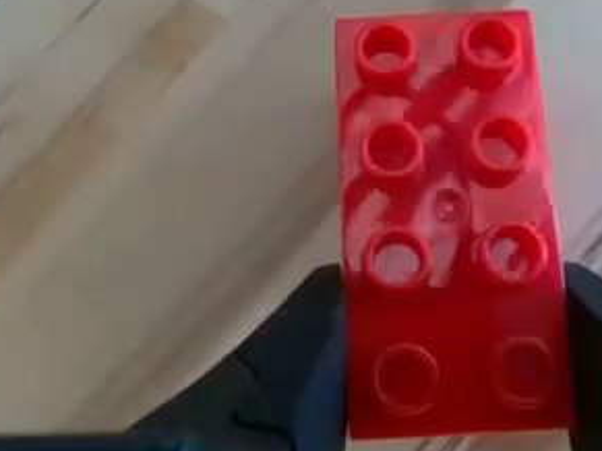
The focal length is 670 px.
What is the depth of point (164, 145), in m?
0.13
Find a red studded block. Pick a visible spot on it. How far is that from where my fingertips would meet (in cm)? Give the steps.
Where the fingertips would meet: at (447, 296), depth ~ 10.9 cm
Red studded block: at (449, 234), depth ~ 9.7 cm
Ahead = object depth - fingertip depth = 9.7 - 10.9 = -1.2 cm
Right of the fingertips ~ -0.1 cm
Down from the fingertips ~ -1.1 cm
Total distance = sqrt(ahead**2 + right**2 + down**2) = sqrt((-1.2)**2 + (-0.1)**2 + (-1.1)**2) = 1.6 cm
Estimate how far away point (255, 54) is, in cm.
13.2
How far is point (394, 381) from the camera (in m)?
0.09
